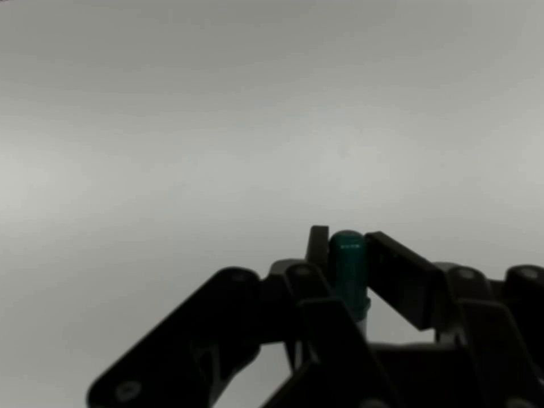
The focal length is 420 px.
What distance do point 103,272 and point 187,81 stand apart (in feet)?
0.607

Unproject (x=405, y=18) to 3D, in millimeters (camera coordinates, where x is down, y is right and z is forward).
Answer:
(-169, 122, 379)

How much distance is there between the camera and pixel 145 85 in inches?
14.88

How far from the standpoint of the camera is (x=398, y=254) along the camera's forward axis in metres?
0.147

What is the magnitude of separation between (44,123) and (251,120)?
187 mm

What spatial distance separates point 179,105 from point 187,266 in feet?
0.475

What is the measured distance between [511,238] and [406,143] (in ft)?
0.404

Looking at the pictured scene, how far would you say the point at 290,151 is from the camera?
371mm

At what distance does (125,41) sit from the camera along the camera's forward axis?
0.382m

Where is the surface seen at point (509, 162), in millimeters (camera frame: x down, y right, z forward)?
(-37, 210, 367)

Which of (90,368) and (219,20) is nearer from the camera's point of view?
(90,368)

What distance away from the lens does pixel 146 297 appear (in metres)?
0.360

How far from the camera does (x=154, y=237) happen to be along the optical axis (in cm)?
36.5

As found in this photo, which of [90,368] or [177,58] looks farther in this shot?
[177,58]

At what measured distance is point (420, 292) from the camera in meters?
0.128

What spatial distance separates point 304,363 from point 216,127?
0.998 ft

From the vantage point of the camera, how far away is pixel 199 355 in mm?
94

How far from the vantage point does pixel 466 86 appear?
0.373m

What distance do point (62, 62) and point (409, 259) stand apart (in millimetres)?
371

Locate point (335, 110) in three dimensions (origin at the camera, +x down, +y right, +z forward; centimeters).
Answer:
(-8.4, 5.7, 37.4)
